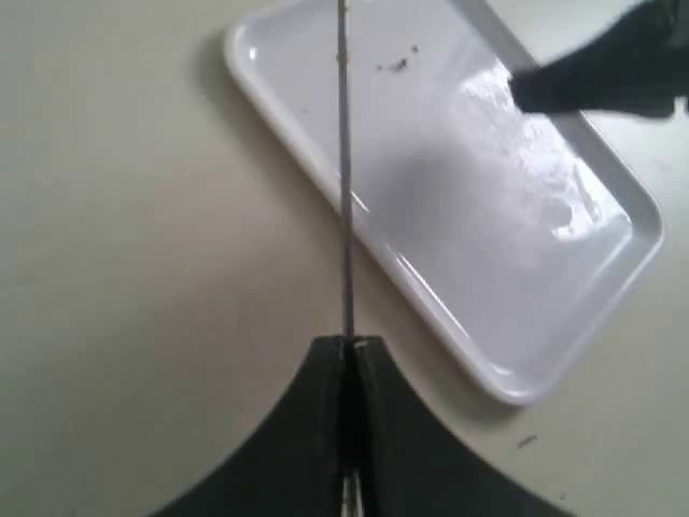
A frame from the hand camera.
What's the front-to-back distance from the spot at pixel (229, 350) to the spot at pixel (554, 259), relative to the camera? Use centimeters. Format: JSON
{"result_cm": 8}
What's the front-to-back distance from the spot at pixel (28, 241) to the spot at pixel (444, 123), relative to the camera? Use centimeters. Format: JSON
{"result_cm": 10}
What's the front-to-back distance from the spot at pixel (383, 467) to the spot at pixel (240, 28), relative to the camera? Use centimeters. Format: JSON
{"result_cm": 21}
